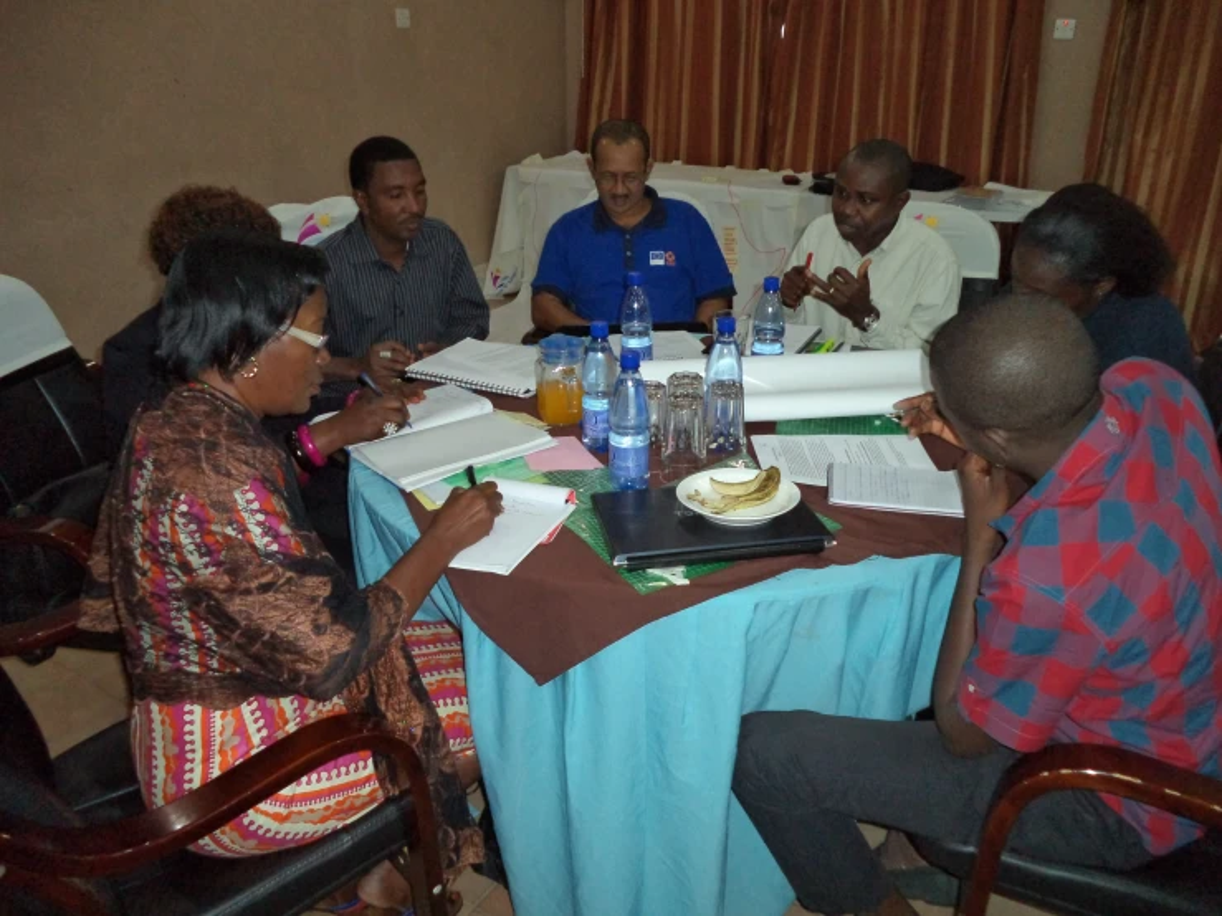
Which thing is bigger actually, the black folder or the plate with bananas at (x=738, y=495)?
Answer:
The black folder is larger.
How much length does the plastic water bottle at (x=629, y=427) have?
Answer:
I make the plastic water bottle at (x=629, y=427) about 0.24 m.
Judging by the image, how wide do you think the plastic water bottle at (x=629, y=427) is?
Answer:
0.07 m or so.
depth from camera for the black folder
Answer:
Its depth is about 1.84 m.
